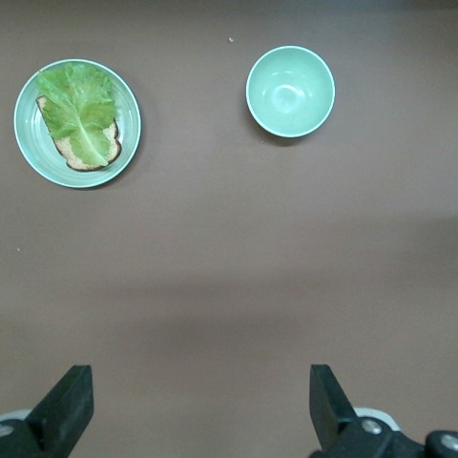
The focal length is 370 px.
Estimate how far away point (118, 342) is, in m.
0.64
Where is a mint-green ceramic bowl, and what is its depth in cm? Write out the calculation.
Location: (291, 83)
Edges: (290, 46), (290, 136)
Apparent span = 136 - 46 = 90 px
Real span ≈ 13.4 cm
Depth = focal length · real span / apparent span = 370 · 13.4 / 90 = 55.1 cm
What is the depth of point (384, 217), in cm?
62.7
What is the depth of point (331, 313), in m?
0.64
